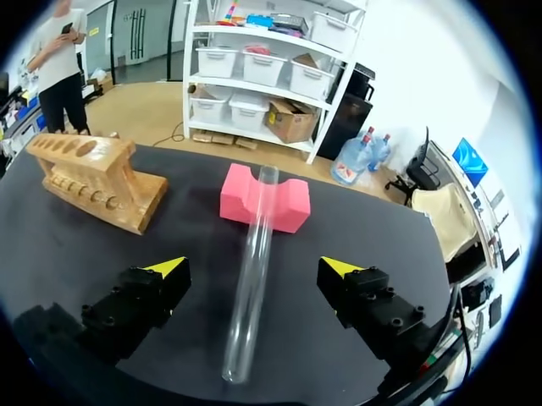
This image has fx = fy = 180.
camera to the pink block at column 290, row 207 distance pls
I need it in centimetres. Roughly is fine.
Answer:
16 centimetres
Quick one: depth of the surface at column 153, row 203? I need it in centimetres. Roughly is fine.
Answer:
16 centimetres
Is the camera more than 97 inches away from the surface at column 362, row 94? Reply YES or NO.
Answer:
NO
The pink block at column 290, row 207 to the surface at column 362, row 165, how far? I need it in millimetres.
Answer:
1426 millimetres
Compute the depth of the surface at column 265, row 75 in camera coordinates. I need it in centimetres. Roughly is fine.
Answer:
102 centimetres
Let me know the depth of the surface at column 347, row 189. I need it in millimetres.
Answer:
256 millimetres
